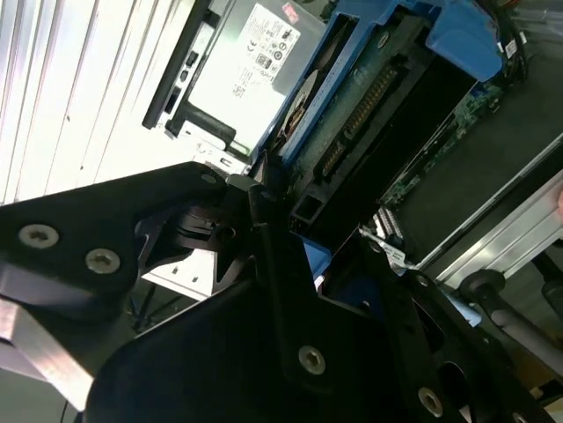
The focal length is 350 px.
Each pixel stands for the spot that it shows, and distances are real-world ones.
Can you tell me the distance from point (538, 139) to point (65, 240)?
1.363 feet

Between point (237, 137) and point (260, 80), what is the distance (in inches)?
2.30

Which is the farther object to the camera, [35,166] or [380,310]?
[35,166]

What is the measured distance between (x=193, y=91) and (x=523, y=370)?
7.737 feet

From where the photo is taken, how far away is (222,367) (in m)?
0.063

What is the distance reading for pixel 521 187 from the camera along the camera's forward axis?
0.346 m

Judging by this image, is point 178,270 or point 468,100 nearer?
point 468,100

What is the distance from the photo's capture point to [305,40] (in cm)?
29.0

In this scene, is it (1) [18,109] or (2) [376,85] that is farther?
(1) [18,109]

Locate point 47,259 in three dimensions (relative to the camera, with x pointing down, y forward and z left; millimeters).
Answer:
(9, 62, 42)

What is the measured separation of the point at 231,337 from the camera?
0.225 feet

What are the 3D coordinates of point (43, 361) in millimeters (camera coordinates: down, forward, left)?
(28, 64, 44)

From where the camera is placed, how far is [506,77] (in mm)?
414

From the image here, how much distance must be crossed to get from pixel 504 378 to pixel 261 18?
0.938ft

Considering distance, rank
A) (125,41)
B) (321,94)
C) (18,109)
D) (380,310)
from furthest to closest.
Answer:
(18,109) > (125,41) > (321,94) > (380,310)

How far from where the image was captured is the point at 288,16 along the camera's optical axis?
0.921ft

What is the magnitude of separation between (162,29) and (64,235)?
443 mm

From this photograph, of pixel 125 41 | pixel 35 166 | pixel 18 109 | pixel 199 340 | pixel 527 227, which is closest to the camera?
pixel 199 340

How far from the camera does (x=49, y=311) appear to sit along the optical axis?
63mm

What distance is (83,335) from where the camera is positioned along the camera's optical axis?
6.3 cm

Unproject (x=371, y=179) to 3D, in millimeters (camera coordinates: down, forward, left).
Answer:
(-10, 110, -29)

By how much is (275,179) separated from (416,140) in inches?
2.10

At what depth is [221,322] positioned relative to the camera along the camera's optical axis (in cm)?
7.1
